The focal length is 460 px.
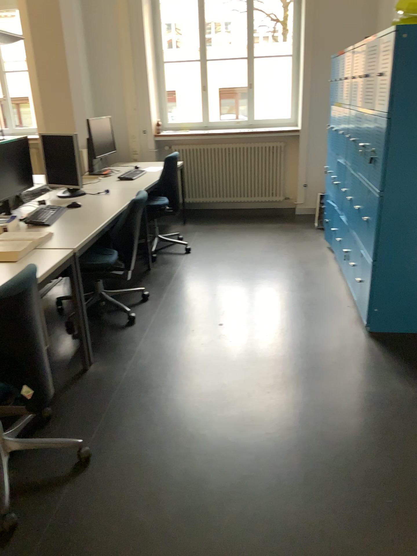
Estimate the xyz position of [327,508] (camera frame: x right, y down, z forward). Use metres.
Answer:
(0.45, 0.88, 1.73)

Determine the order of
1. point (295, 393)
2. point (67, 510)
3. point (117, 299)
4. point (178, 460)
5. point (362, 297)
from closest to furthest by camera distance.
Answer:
point (67, 510)
point (178, 460)
point (295, 393)
point (362, 297)
point (117, 299)

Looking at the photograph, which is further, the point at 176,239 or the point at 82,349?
the point at 176,239

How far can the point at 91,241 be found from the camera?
9.12ft

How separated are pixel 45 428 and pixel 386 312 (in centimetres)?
198

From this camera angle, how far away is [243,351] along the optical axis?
2797mm

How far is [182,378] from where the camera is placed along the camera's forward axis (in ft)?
8.41

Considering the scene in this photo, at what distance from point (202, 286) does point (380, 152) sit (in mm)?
1810

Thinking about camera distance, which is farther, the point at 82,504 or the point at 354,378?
the point at 354,378

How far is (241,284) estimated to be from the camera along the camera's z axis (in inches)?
148

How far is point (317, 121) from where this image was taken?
4906 mm

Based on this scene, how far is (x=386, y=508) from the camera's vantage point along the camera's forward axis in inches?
67.6

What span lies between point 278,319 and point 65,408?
4.95 feet

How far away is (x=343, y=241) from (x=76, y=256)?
1928mm

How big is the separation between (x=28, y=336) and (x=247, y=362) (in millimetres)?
1367

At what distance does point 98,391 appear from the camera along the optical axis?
2.48 m

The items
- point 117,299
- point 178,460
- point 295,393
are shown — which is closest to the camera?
point 178,460

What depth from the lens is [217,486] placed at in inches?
72.6

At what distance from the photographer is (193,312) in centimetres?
331

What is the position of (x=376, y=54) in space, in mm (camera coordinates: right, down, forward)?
(934, -1209, 2570)

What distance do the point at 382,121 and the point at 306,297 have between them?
1.47 meters

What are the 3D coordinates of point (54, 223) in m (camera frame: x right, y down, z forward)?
(-0.98, -0.31, 2.97)
